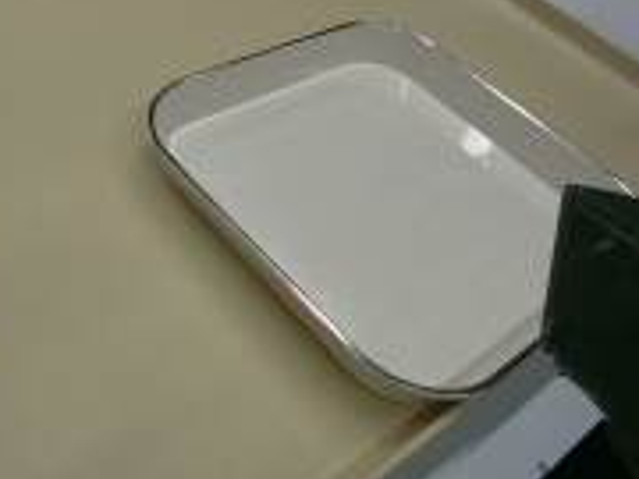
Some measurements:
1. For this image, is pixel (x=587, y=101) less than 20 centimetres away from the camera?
No
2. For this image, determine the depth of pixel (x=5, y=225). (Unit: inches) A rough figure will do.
10 inches
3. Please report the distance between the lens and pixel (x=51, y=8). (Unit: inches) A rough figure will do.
13 inches
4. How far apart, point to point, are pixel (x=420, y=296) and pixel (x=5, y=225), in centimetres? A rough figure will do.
14 centimetres
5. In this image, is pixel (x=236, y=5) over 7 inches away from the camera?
Yes
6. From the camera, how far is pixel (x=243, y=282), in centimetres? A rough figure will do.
26 centimetres
